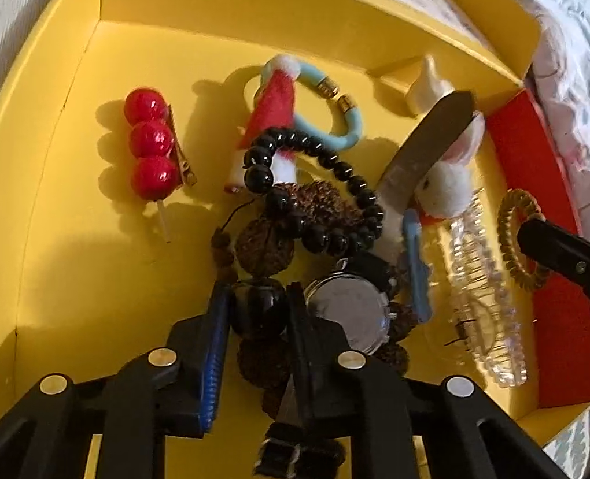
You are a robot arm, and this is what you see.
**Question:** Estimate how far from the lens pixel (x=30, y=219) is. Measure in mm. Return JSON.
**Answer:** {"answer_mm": 116}

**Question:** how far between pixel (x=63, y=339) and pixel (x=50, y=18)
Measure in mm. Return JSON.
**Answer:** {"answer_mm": 124}

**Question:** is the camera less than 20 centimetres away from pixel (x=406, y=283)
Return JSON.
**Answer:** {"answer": true}

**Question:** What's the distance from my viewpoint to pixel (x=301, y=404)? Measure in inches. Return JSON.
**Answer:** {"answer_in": 3}

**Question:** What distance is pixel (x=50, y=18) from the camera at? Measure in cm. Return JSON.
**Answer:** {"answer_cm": 9}

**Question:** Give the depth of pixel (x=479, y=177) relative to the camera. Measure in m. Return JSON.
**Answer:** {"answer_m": 0.24}

